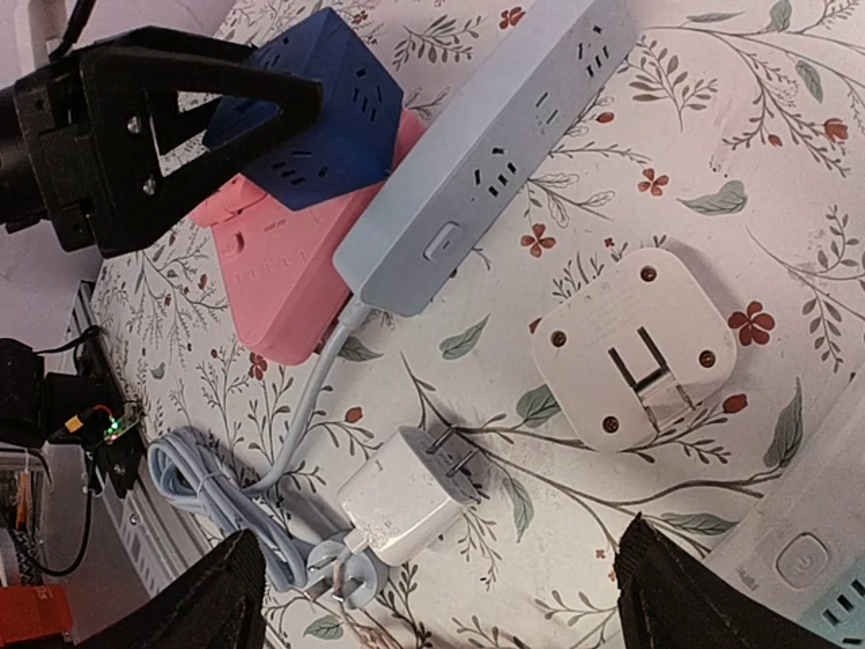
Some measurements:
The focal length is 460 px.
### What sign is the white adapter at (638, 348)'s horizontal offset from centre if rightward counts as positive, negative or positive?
Positive

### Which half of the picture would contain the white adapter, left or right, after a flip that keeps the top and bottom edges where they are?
Left

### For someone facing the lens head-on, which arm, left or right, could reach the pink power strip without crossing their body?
Right

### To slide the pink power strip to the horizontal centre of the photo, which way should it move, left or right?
Right

